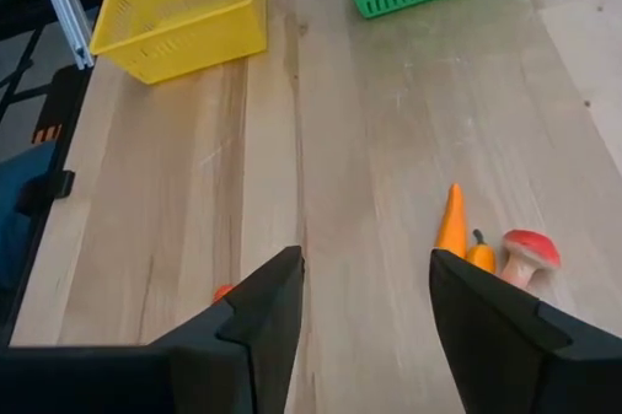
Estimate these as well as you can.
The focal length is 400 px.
The lateral correction needed for the red-capped mushroom @ x=529, y=254 is to the right.
The lateral correction needed for the orange carrot @ x=451, y=218 is to the right.
Along the gripper's pointing direction, the orange carrot @ x=451, y=218 lies ahead of the fingertips by 113 millimeters.
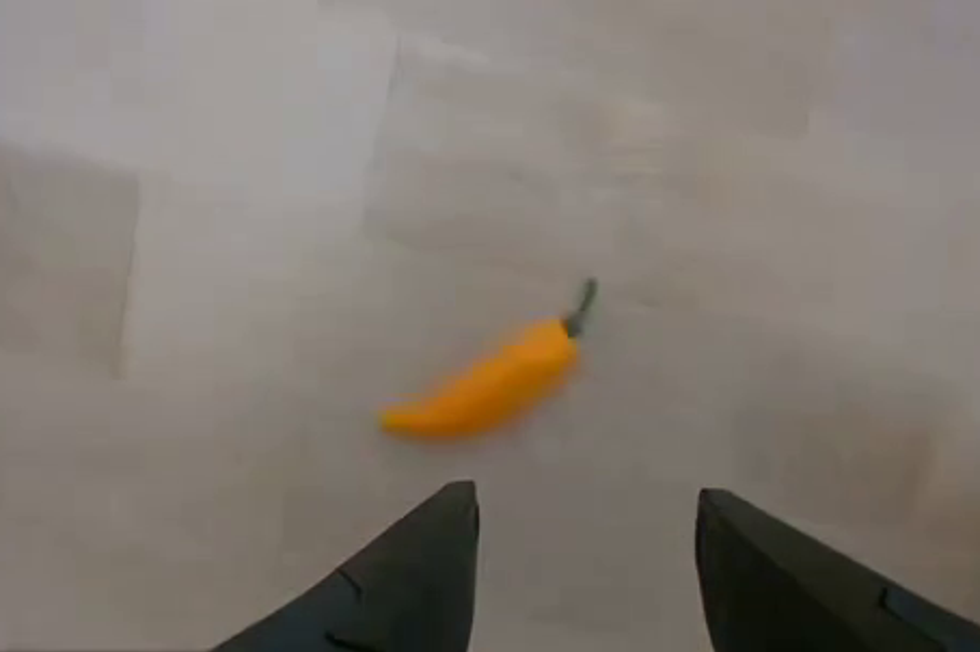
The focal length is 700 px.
The lateral correction needed for the orange pepper @ x=488, y=378 is to the left.
Along the gripper's pointing direction, the orange pepper @ x=488, y=378 lies ahead of the fingertips by 65 millimeters.
